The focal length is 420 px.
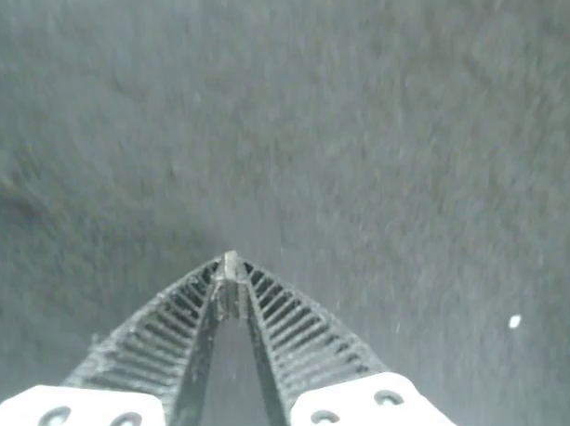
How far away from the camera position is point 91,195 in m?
0.13

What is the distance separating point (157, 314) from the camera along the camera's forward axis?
0.10m

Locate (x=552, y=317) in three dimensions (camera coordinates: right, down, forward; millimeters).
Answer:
(89, 35, 144)

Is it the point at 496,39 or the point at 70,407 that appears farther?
the point at 496,39

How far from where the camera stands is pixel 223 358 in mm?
134

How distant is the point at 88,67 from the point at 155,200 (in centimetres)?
4.7

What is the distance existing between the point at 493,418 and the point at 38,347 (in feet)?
0.48

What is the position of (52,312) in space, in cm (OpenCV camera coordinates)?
(-7.1, 3.1, 12.9)

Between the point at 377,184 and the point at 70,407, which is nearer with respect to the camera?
the point at 70,407

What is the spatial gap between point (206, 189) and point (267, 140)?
2.5 cm

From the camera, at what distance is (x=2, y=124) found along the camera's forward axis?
5.12 inches

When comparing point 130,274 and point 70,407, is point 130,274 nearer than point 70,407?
No

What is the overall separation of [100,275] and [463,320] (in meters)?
0.12

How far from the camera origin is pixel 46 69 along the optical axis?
0.13 meters

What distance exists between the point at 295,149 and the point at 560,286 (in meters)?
0.10

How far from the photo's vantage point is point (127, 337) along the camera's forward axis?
0.09 meters

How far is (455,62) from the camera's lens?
0.467 feet

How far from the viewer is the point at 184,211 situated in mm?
135

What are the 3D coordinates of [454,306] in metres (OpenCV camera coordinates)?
(0.055, 0.031, 0.141)

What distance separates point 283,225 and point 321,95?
0.04m

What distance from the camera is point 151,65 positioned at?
134mm
